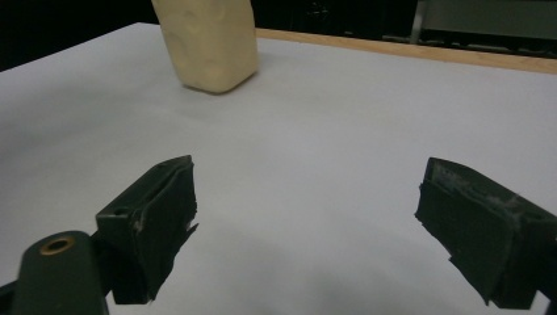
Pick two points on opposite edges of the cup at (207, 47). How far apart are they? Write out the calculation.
Real size ≈ 9.9 cm
Edges: (167, 47), (256, 47)
Size in the image = 256 - 167 = 89 px
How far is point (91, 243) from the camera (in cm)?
6.0
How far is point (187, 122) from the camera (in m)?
0.291
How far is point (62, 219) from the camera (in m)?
0.207
